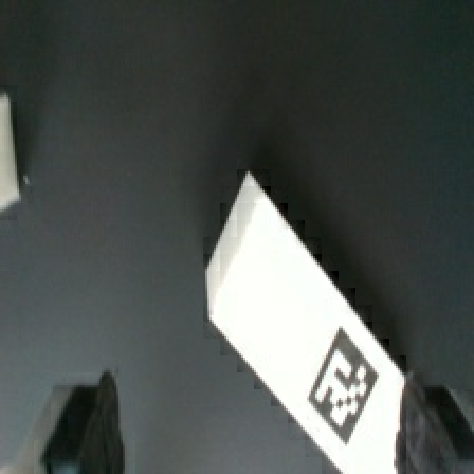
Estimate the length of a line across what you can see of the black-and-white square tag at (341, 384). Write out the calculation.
Real size ≈ 2.0 cm
Opposite edges: (318, 374), (368, 397)
Apparent size = √((368 − 318)² + (397 − 374)²) = 55 px
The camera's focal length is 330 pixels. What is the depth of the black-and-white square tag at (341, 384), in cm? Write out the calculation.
Distance from the camera = focal length × real size ÷ apparent size = 330 × 2.0 ÷ 55 = 12.0 cm
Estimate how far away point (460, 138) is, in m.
0.150
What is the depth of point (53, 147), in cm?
12.8
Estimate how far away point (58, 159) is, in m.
0.129
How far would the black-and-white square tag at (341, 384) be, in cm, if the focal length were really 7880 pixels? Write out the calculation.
Distance from the camera = focal length × real size ÷ apparent size = 7880 × 2.0 ÷ 55 = 286.5 cm
